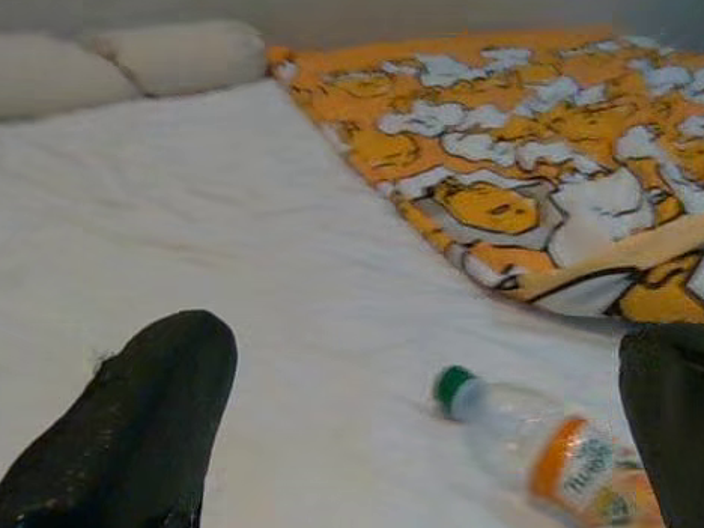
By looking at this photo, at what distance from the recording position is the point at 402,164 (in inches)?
31.34

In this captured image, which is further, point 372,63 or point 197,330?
point 372,63

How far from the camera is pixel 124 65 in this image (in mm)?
1122

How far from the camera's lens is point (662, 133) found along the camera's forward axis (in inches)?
31.45

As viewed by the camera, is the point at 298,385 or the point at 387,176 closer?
the point at 298,385

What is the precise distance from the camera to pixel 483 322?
0.52 m

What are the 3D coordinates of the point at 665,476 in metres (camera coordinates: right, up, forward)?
(0.045, -0.030, 0.086)

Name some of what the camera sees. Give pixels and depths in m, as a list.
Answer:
- bottle [567, 471]: 0.336 m

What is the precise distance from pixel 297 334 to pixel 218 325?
0.42 metres

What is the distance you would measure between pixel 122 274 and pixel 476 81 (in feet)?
2.43

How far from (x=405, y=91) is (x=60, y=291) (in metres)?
0.68

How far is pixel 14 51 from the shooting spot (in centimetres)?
106.7

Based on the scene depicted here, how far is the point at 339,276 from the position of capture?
0.60 meters

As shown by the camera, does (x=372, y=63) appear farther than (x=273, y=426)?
Yes

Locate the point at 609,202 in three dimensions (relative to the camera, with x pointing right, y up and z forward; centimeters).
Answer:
(27.6, 6.5, 66.1)

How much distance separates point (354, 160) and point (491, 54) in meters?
0.60

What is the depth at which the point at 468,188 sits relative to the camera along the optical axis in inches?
28.14

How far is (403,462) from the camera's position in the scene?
0.39m
